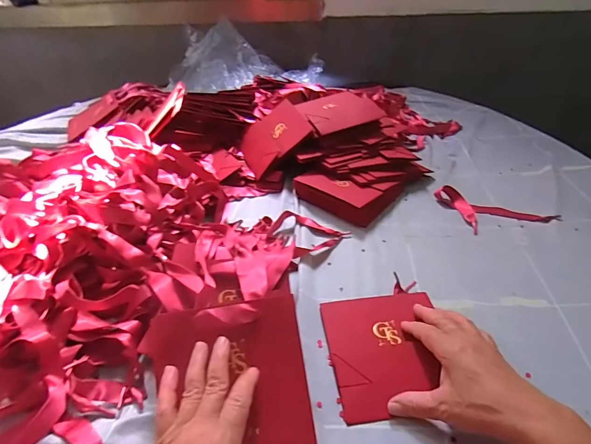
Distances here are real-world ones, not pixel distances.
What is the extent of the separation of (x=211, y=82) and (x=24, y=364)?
950mm

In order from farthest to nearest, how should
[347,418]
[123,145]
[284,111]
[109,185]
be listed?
[284,111], [123,145], [109,185], [347,418]

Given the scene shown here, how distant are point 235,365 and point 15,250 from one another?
336 millimetres

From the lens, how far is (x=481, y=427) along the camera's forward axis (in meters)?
0.298

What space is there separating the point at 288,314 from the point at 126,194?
0.279 m

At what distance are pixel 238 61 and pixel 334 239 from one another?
0.854 m

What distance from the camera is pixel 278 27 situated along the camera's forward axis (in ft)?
3.944

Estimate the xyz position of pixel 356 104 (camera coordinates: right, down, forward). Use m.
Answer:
(0.124, -0.237, 0.724)

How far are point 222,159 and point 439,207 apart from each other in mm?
415

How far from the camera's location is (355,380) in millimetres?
369

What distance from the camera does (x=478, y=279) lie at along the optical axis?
49.6cm

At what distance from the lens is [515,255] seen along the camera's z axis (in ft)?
1.729

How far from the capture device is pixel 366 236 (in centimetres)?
56.0

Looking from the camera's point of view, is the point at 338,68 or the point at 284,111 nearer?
the point at 284,111

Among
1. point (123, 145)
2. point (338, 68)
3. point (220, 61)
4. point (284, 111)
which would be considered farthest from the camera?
point (338, 68)

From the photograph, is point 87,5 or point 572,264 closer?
point 572,264

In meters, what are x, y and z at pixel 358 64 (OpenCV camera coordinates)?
(0.221, -0.555, 1.263)

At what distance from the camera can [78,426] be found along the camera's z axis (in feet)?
1.106

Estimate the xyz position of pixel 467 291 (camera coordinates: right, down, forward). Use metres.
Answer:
(0.229, 0.092, 0.478)

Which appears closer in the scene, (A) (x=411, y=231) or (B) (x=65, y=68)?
(A) (x=411, y=231)

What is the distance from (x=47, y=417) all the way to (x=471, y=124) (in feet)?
3.231

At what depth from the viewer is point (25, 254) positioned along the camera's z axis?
0.464 metres

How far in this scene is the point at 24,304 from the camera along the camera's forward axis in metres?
0.381
